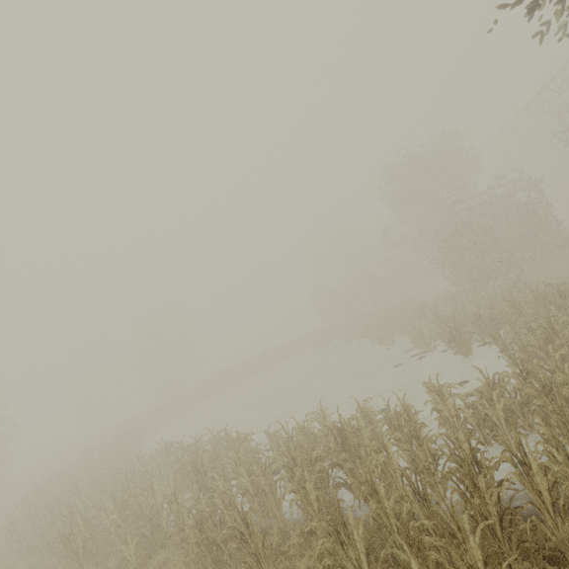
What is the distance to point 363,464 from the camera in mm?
7099

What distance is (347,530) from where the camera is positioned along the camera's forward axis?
4.76 meters

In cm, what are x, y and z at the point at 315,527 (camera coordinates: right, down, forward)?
(47, 366, 475)

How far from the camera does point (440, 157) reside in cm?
2846

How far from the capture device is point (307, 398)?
773 inches

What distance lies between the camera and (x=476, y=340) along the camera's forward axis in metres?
13.9

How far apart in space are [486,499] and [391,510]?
1.47 metres

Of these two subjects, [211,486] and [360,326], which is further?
[360,326]

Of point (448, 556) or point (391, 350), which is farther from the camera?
point (391, 350)

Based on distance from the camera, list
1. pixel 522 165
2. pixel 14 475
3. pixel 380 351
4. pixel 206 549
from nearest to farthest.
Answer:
pixel 206 549, pixel 380 351, pixel 14 475, pixel 522 165

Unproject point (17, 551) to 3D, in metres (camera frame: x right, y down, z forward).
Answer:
(-11.15, 11.18, 13.38)

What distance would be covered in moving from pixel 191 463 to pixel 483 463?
977 cm

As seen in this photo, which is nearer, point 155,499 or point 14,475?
point 155,499

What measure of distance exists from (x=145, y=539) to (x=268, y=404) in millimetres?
13337

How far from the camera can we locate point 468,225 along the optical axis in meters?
19.9

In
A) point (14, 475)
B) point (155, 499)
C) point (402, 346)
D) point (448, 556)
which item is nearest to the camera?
point (448, 556)

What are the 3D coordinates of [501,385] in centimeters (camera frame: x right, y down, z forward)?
(520, 243, 748)
